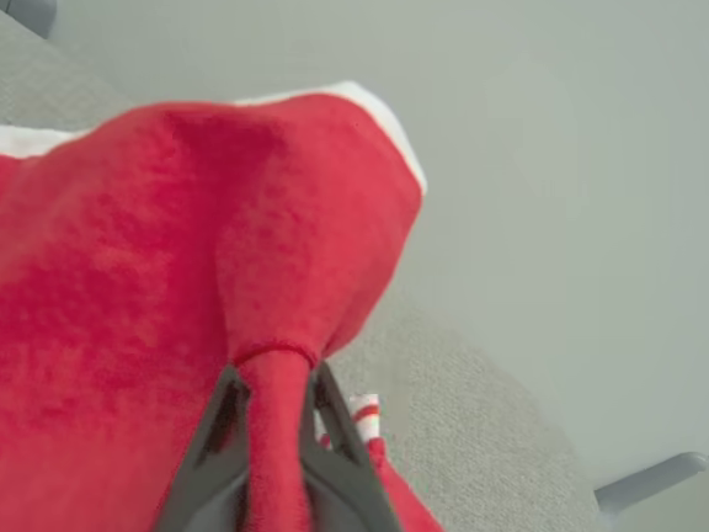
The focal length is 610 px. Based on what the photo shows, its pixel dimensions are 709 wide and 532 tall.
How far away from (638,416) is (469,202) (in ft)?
1.239

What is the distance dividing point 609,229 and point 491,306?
0.141 meters

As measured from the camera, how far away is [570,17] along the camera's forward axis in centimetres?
54.0

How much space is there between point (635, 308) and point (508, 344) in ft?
0.439

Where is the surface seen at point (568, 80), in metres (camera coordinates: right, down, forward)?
(0.179, -0.157, 0.569)

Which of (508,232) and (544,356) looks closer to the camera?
(508,232)

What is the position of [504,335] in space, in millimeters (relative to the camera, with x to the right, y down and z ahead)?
(171, 82, 739)

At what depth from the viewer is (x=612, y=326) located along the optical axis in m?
0.721

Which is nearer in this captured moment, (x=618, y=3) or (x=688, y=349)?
(x=618, y=3)

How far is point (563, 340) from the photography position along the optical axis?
2.420 feet

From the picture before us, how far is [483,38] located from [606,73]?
0.107m

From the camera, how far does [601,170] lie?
0.615 m

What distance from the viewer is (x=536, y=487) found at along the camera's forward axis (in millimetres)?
328

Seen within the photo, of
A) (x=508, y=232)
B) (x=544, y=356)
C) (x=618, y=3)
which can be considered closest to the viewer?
(x=618, y=3)

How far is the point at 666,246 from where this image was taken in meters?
0.658

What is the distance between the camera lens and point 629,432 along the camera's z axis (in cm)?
81.6

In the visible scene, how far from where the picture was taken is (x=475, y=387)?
13.75 inches

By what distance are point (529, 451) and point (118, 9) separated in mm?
503

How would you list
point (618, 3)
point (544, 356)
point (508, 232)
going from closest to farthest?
point (618, 3) → point (508, 232) → point (544, 356)

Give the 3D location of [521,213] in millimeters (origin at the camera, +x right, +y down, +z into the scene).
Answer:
(163, -51, 646)

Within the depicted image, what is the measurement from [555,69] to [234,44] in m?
0.279

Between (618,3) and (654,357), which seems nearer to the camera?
(618,3)

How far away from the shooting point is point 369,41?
0.557 m
